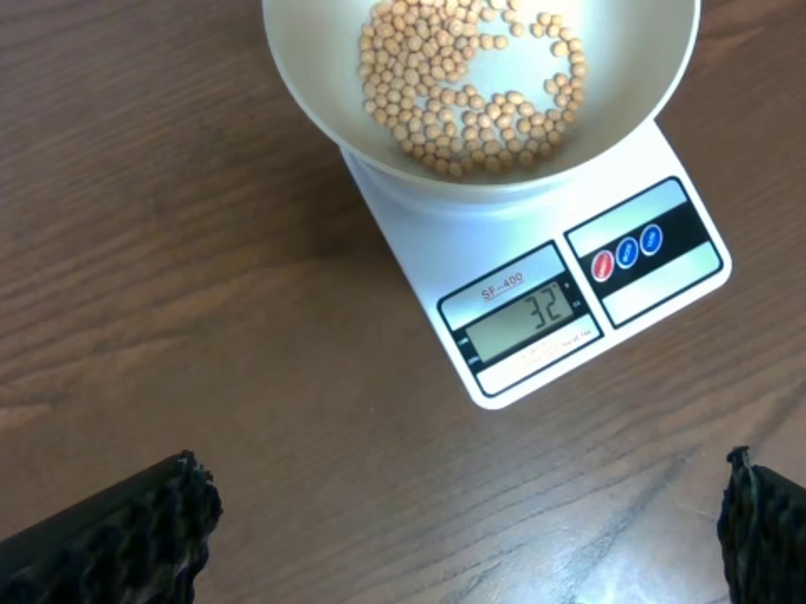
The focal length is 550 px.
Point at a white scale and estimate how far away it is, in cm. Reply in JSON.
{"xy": [548, 274], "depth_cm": 27.4}
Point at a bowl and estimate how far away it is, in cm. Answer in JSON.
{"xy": [638, 32], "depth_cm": 24.0}
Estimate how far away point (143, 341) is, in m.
0.287
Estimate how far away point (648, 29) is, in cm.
23.3
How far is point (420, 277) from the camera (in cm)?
27.1
